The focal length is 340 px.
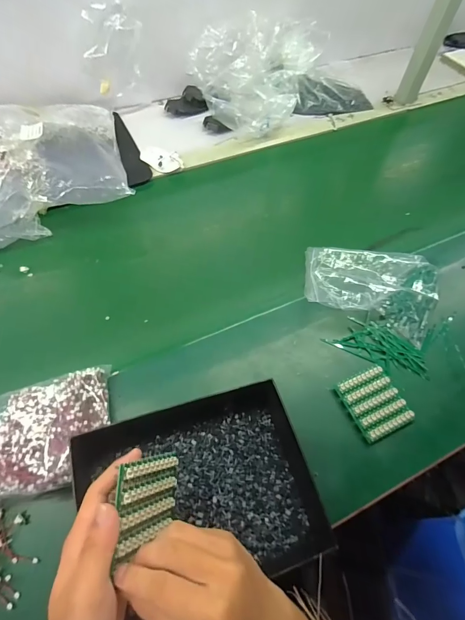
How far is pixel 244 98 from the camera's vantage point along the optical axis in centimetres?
83.4

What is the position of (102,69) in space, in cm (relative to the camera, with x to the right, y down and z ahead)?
(-28.8, -53.2, 77.1)

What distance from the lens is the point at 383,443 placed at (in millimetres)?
454

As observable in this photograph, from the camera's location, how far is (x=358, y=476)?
0.437m

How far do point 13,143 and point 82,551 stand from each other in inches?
29.27

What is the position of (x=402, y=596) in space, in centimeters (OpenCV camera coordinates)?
(32.5, 55.0, 63.5)

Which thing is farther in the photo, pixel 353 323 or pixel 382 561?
pixel 382 561

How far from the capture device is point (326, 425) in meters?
0.470

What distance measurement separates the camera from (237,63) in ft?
2.618

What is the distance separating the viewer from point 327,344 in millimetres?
532

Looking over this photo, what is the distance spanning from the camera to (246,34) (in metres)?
0.816

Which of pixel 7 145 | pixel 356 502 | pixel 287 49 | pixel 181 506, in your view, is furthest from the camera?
pixel 287 49

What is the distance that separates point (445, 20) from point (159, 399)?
1013mm

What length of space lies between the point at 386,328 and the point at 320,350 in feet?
0.394

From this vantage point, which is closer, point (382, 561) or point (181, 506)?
point (181, 506)

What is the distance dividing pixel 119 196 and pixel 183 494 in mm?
489

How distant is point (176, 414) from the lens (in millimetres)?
421

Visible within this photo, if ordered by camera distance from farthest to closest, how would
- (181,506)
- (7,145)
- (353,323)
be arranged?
1. (7,145)
2. (353,323)
3. (181,506)

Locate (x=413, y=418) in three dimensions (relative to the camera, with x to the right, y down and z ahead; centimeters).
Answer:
(25.1, 15.2, 46.7)

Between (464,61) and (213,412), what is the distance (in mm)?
1314

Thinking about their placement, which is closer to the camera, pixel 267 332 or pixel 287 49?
pixel 267 332

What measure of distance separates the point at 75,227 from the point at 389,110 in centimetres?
83.8

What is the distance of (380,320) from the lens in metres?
0.557
